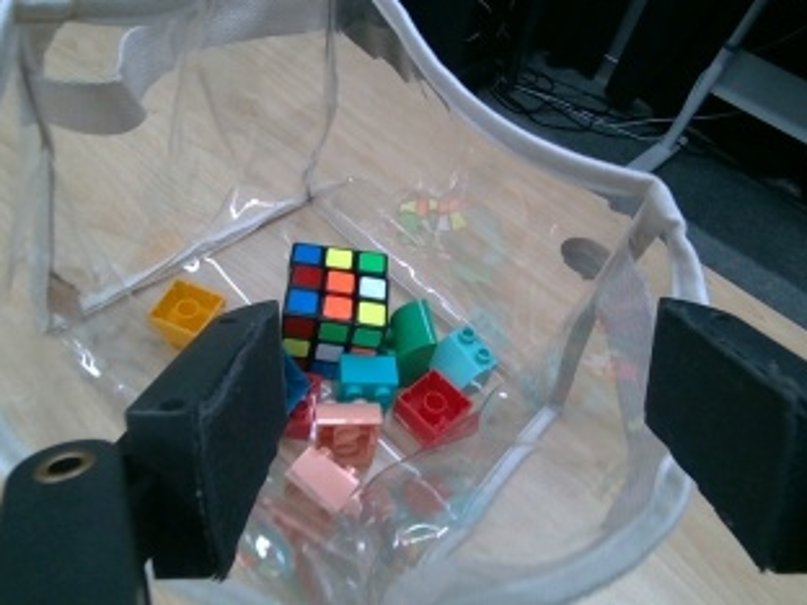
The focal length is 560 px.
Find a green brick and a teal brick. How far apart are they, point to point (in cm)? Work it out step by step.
Green brick: at (412, 337), depth ≈ 31.6 cm
Teal brick: at (464, 358), depth ≈ 33.0 cm
Difference across the image ≈ 3.3 cm
Depth difference = 33.0 − 31.6 = 1.4 cm
Distance = √(difference across the image² + depth difference²) = √(3.3² + 1.4²) = 3.6 cm
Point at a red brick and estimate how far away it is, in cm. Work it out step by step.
Location: (433, 407)
Edge pixels: (408, 429), (452, 385)
Size in the image = √((452 − 408)² + (429 − 385)²) = 62 px
True size ≈ 3.6 cm
Depth = focal length × true size ÷ size in the image = 560 × 3.6 ÷ 62 = 32.5 cm
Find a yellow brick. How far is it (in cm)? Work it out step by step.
Location: (184, 308)
Edge pixels: (161, 333), (205, 289)
Size in the image = √((205 − 161)² + (333 − 289)²) = 62 px
True size ≈ 3.5 cm
Depth = focal length × true size ÷ size in the image = 560 × 3.5 ÷ 62 = 31.6 cm
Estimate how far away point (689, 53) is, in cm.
187.8
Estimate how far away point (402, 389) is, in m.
0.337
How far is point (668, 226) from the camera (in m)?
0.176
